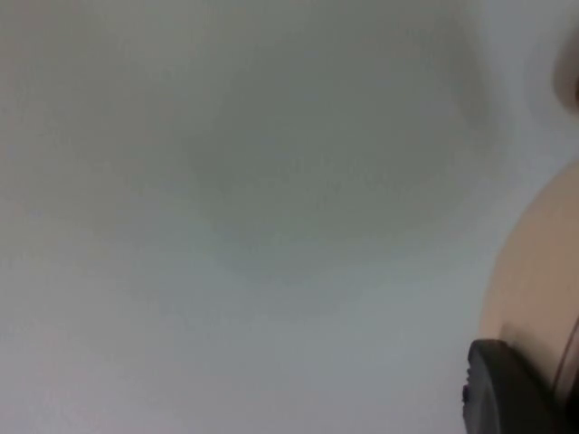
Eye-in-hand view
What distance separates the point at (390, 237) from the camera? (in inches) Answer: 10.9
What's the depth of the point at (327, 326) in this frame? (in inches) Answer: 11.0
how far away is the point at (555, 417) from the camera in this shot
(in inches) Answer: 3.3
